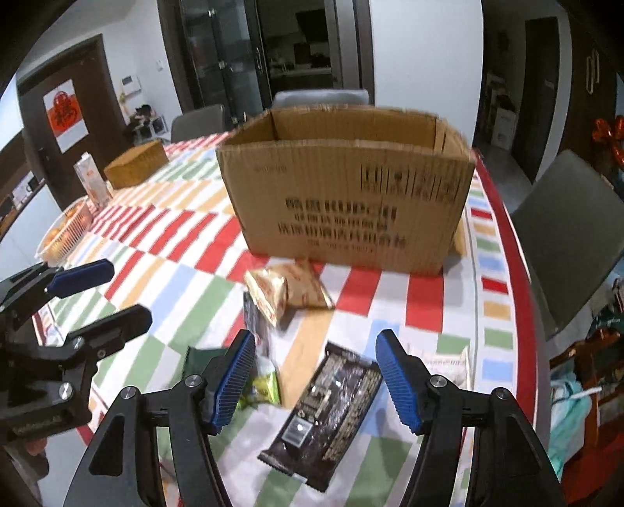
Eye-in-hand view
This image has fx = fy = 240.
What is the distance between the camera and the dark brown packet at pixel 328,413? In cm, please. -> About 16.8cm
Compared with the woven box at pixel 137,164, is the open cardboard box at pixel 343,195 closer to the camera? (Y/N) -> Y
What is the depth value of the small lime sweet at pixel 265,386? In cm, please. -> About 19.0cm
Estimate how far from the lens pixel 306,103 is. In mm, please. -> About 688mm
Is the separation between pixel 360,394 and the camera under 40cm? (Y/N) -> Y
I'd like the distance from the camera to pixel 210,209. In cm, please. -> About 39.9cm
